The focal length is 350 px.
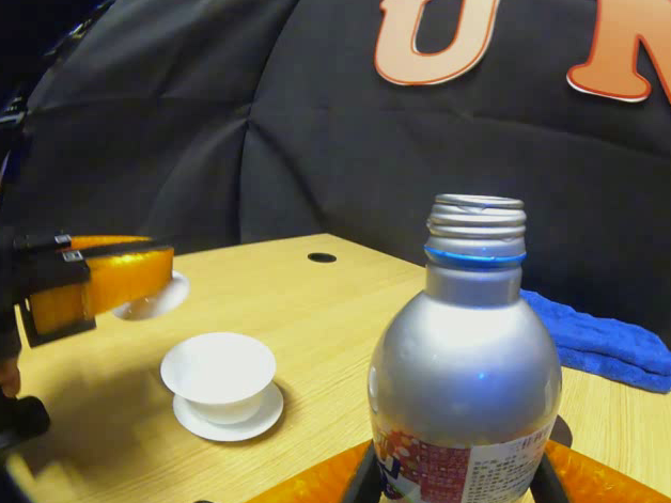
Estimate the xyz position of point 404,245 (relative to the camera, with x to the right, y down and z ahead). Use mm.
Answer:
(118, -13, 579)

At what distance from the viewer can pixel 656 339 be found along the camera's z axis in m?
0.276

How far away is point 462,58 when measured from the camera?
1.398 ft

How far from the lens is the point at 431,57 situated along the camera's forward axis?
46.5cm

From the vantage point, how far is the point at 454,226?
78 mm

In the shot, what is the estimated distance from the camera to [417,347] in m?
0.080

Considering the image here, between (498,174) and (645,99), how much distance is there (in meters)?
0.245

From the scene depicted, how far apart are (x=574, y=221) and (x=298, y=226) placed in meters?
0.555

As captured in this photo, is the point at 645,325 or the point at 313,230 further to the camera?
the point at 313,230

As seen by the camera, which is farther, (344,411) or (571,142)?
(571,142)

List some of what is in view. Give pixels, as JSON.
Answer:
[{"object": "water bottle", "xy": [464, 382]}]

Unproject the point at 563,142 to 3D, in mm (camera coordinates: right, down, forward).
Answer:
(276, -174, 349)

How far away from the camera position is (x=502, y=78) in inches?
15.27

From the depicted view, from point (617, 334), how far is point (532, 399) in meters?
0.369

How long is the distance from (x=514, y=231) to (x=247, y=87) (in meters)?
0.842

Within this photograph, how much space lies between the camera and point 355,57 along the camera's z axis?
0.578m

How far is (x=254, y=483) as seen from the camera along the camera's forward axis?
0.166m

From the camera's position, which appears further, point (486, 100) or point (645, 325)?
point (486, 100)
